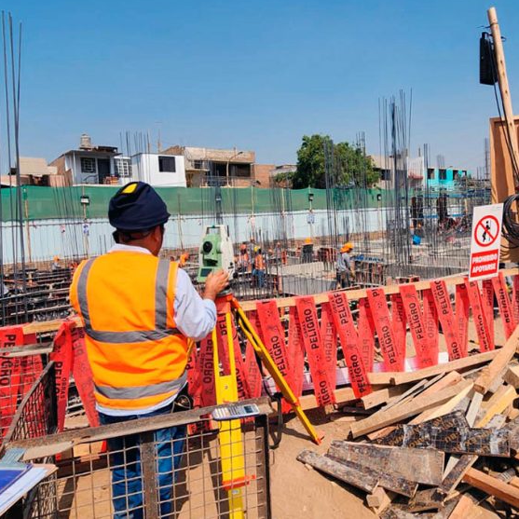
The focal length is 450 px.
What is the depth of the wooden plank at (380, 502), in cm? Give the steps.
Edges: (388, 491), (370, 510)
Real span ≈ 18.1 cm
Apparent span = √((388 - 370)² + (510 - 491)²) = 26 px
Depth = focal length · real span / apparent span = 450 · 18.1 / 26 = 313.3 cm
